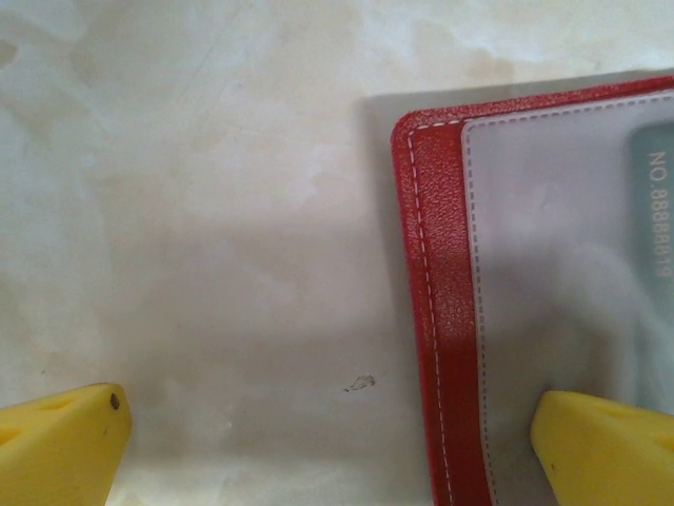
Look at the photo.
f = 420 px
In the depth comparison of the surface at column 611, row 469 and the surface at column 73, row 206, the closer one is the surface at column 611, row 469.
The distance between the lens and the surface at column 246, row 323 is 9.5 cm.
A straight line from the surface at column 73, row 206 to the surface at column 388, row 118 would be 7.3 cm long.
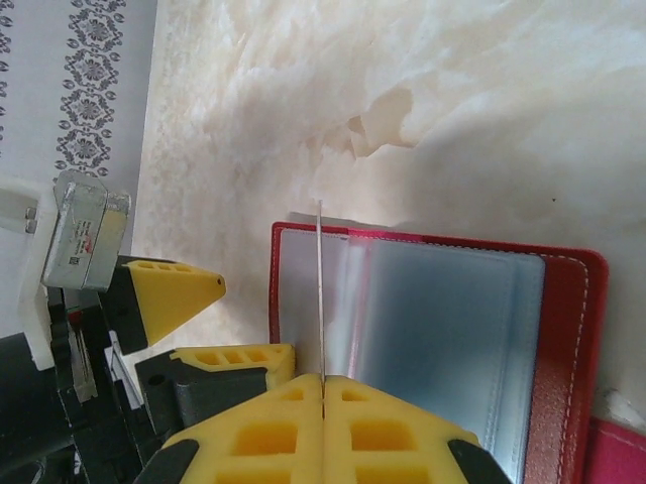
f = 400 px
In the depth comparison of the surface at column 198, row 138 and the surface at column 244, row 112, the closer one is the surface at column 244, row 112.
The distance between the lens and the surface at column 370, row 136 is 17.5 cm.
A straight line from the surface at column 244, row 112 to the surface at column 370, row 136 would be 14.6 cm long.
